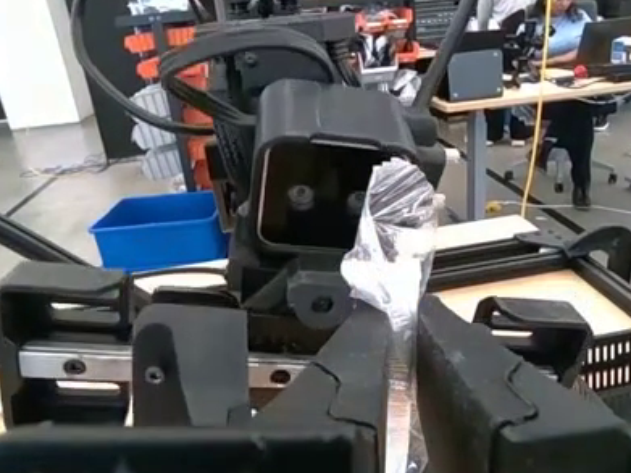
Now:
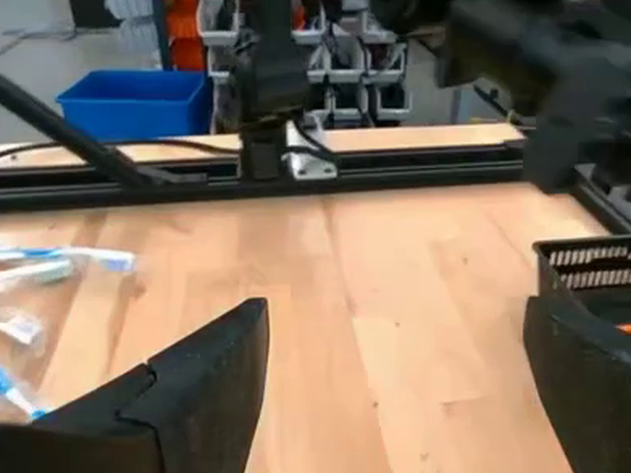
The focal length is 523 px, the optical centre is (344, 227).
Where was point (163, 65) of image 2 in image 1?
[187, 186]
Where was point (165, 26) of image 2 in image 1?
[186, 151]
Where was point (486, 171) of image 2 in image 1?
[500, 268]
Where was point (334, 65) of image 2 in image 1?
hidden
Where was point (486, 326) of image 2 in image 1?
hidden
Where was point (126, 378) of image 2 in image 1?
on the gripper
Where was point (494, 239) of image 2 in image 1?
hidden
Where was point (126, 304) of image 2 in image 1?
hidden
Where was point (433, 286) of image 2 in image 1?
hidden
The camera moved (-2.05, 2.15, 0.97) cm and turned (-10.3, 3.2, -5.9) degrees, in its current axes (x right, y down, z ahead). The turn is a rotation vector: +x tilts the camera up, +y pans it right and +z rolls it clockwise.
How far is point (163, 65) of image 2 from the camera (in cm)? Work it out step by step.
Match in image 1: (187, 186)
Lens distortion: small
Corrected for the turn = (187, 186) rotated by (10.3, -3.2, 5.9) degrees = (159, 69)
Parallax in x = 159 - 163 = -4 px, too small to triangulate
Estimated depth ≈ 250.4 cm
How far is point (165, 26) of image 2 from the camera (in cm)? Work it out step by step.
Match in image 1: (186, 151)
Lens distortion: small
Corrected for the turn = (186, 151) rotated by (10.3, -3.2, 5.9) degrees = (159, 30)
Parallax in x = 159 - 165 = -6 px, too small to triangulate
Estimated depth ≈ 240.1 cm
